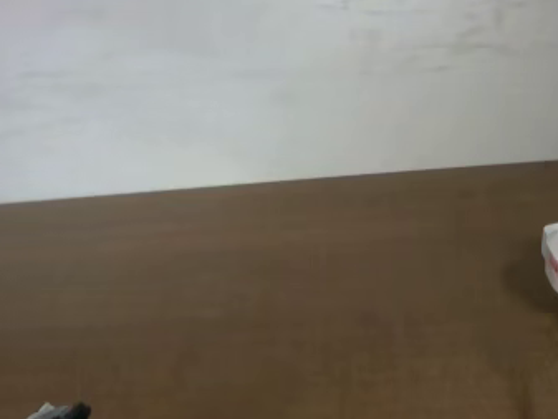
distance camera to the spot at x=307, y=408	31.9 centimeters
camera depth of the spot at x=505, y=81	55.4 centimeters
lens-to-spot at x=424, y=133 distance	59.3 centimeters
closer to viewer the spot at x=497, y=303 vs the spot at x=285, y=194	The spot at x=497, y=303
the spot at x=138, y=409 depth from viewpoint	34.5 centimeters
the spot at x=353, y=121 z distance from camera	60.0 centimeters
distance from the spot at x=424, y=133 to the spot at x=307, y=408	37.3 centimeters
